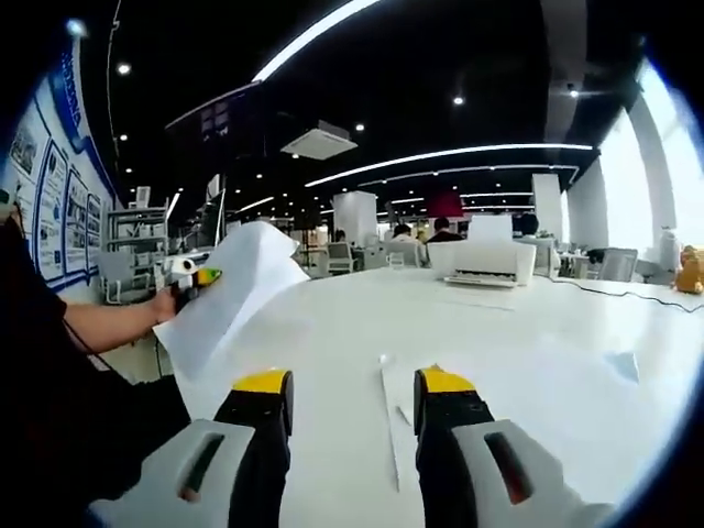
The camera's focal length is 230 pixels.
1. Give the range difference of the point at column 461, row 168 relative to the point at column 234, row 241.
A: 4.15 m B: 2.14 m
A
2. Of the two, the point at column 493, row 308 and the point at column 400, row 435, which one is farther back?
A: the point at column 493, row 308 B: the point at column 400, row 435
A
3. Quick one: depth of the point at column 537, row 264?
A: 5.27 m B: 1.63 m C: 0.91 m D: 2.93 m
B
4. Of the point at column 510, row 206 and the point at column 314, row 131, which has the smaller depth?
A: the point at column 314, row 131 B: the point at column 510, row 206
A
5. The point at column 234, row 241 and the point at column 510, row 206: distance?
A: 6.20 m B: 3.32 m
A
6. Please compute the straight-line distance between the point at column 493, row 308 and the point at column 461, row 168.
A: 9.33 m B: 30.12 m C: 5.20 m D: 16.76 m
C
